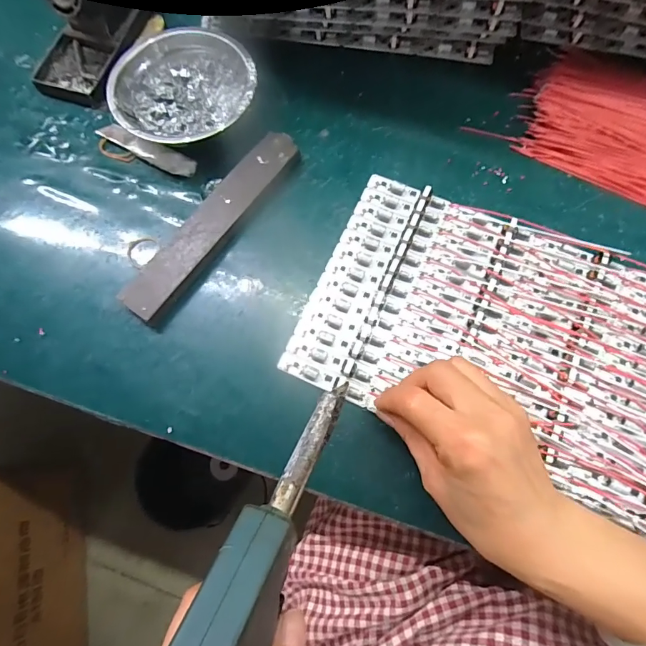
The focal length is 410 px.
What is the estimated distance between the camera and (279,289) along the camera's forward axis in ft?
1.129

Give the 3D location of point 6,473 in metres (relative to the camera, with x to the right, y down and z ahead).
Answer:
(-0.595, 0.283, 0.781)

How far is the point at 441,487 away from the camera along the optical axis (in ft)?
0.796

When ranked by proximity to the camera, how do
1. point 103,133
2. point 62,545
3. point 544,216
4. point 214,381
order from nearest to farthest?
point 214,381 → point 544,216 → point 103,133 → point 62,545

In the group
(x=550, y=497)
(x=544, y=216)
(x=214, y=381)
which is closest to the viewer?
(x=550, y=497)

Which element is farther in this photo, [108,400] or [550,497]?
[108,400]

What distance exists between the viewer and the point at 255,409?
1.032 feet

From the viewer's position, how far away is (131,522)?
1045 millimetres

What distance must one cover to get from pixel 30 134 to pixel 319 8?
0.986 ft

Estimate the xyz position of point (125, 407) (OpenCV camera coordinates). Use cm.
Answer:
(-15.3, 6.6, 32.2)

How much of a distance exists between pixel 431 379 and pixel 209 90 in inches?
13.58

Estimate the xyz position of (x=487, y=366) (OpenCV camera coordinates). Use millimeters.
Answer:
(126, 34, 318)

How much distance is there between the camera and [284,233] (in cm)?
35.7

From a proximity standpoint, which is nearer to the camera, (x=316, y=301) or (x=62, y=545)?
(x=316, y=301)

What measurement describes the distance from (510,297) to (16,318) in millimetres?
405

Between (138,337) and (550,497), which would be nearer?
(550,497)

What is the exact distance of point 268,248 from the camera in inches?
13.95

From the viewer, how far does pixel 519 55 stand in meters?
0.401

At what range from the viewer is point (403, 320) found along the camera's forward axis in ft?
1.086

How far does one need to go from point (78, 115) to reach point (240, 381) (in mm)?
313

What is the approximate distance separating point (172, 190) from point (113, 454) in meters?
0.865

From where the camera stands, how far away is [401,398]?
25.3cm

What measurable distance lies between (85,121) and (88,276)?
6.55 inches
